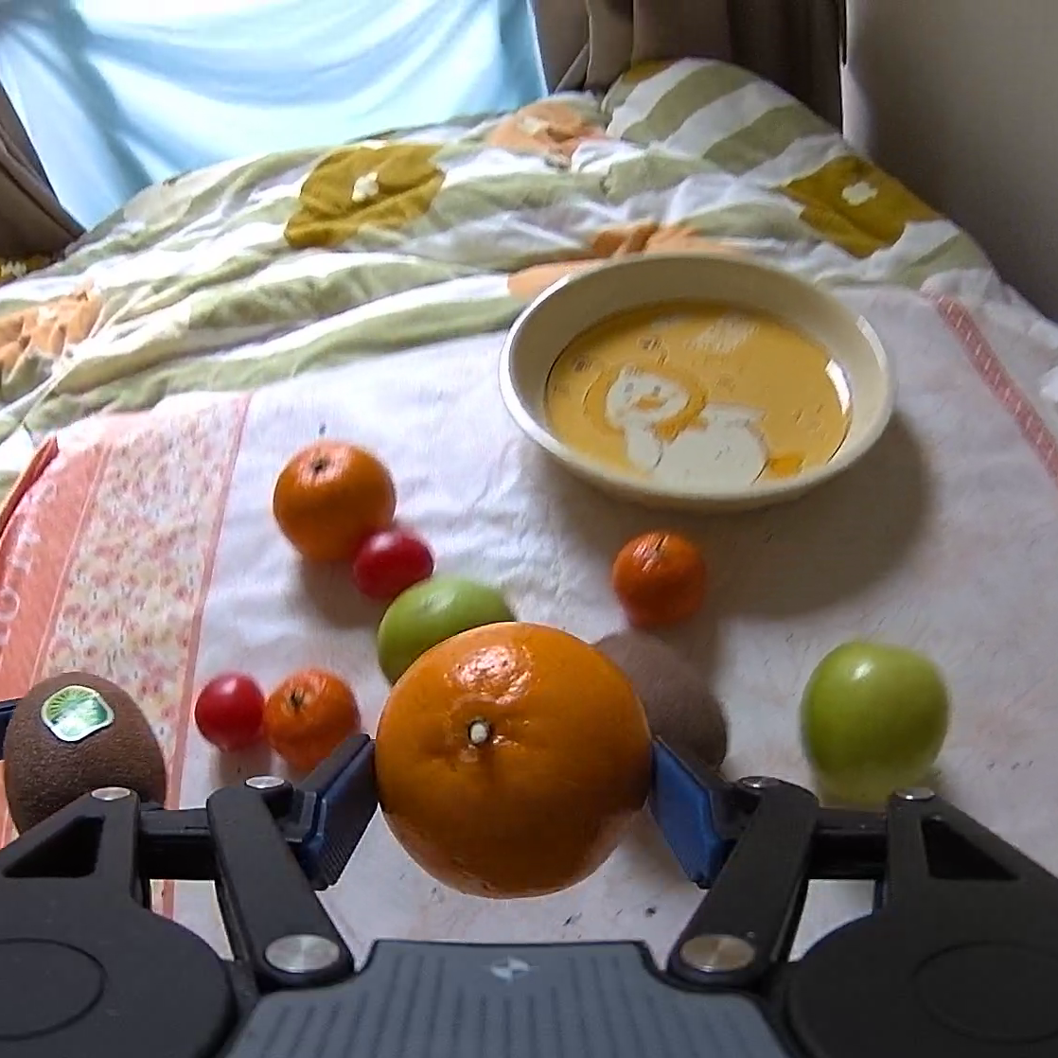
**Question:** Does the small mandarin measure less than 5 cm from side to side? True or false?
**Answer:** true

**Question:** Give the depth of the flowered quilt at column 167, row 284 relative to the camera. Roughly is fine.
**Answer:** 89 cm

